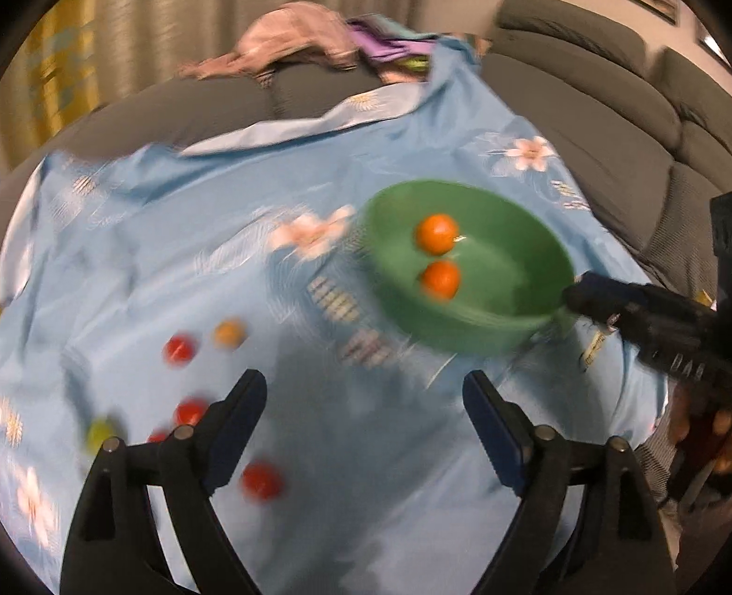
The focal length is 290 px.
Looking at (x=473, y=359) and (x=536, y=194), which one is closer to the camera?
(x=473, y=359)

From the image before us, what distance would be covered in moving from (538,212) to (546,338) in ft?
1.041

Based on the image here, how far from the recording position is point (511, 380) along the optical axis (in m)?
0.225

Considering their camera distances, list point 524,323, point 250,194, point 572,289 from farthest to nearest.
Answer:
point 250,194 → point 524,323 → point 572,289

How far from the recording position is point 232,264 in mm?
274

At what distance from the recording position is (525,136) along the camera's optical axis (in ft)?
1.727

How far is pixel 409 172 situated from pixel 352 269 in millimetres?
279

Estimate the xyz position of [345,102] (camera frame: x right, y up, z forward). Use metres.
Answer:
(-0.042, 0.397, 0.484)

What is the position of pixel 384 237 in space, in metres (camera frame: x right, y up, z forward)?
(0.020, 0.062, 0.295)

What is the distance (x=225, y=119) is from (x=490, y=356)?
571 millimetres

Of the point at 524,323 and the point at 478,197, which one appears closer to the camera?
the point at 524,323

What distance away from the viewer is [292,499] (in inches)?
6.23

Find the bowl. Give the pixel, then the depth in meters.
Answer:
(531,282), 0.283 meters

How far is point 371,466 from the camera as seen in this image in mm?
177

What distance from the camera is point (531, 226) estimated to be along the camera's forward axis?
0.275 metres

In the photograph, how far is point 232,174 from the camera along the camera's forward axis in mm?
433

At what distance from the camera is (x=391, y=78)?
21.82 inches

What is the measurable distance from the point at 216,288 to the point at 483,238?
309 mm
